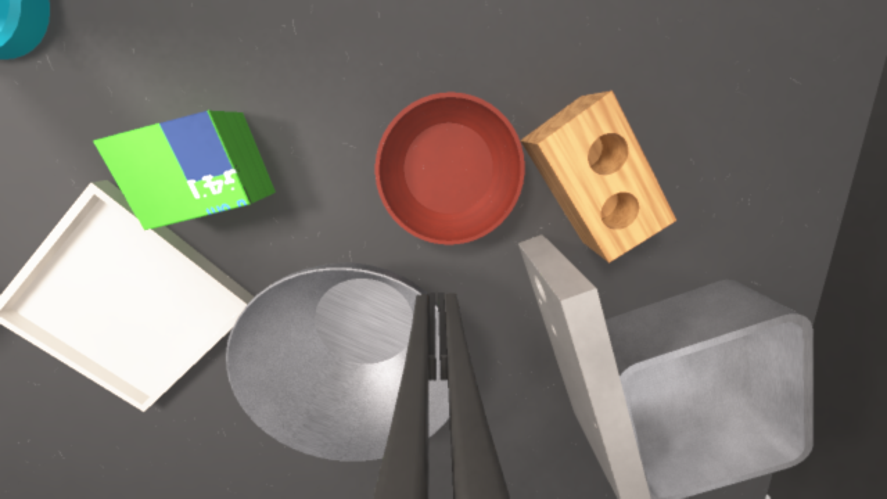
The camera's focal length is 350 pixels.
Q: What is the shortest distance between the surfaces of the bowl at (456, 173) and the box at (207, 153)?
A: About 3.3 inches.
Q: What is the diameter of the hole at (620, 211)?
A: About 1.0 inches.
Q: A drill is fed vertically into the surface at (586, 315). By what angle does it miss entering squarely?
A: About 0 deg.
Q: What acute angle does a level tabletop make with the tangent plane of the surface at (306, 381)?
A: About 55 deg.
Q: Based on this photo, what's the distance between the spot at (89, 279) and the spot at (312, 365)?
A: About 7.6 inches.
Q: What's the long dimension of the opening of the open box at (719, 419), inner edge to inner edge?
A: About 6.1 inches.
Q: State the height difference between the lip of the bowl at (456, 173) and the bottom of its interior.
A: About 0.8 inches.
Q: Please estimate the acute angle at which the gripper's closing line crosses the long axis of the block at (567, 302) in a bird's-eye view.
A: About 70 deg.
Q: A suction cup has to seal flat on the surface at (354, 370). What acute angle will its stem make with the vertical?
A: About 48 deg.
